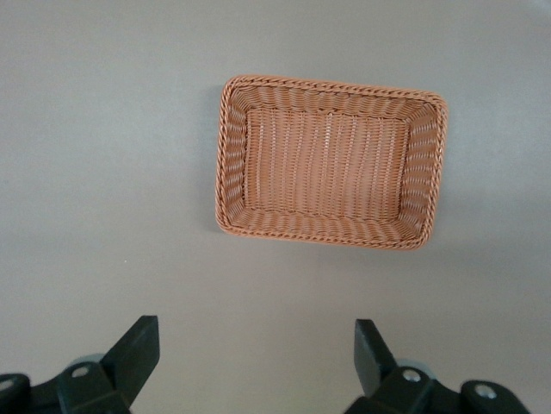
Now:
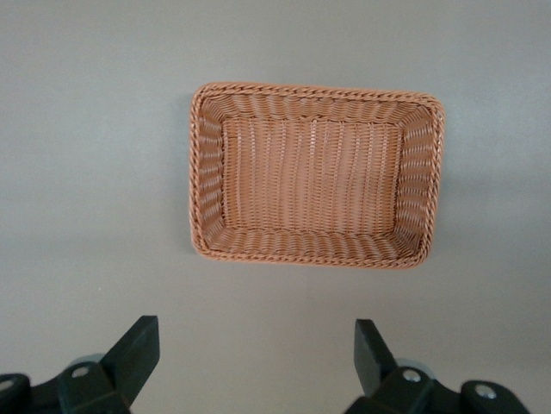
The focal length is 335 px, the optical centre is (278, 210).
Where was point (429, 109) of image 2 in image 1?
[434, 106]
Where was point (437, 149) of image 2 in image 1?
[440, 142]
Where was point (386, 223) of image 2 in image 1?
[391, 210]
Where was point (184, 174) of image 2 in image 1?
[211, 158]
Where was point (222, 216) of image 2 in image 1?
[242, 197]
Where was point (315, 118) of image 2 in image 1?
[331, 111]
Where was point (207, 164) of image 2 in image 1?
[232, 148]
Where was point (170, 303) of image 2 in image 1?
[191, 276]
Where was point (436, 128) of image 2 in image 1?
[439, 123]
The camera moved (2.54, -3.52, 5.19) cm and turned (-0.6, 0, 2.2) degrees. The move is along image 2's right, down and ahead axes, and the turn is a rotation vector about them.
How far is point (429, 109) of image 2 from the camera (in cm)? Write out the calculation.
In image 1: (434, 106)
Lens distortion: small
With the camera's turn undone = (434, 106) rotated by (0.6, 0, -2.2) degrees = (430, 96)
Shift in y = 96 − 109 = -13 px
Pixels from centre = 96 − 210 = -114 px
Depth = (focal length × move down − pixels from centre × move ahead) ÷ shift = (335 × (-3.52) − (-114) × 5.19) ÷ (-13) = (-1179.2 − (-591.66)) ÷ (-13) = -587.54 ÷ (-13) = 45.2 cm
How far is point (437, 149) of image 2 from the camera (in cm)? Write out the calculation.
In image 1: (440, 142)
Lens distortion: small
With the camera's turn undone = (440, 142) rotated by (0.6, 0, -2.2) degrees = (438, 132)
Shift in y = 132 − 149 = -17 px
Pixels from centre = 132 − 210 = -78 px
Depth = (focal length × move down − pixels from centre × move ahead) ÷ shift = (335 × (-3.52) − (-78) × 5.19) ÷ (-17) = (-1179.2 − (-404.82)) ÷ (-17) = -774.38 ÷ (-17) = 45.6 cm
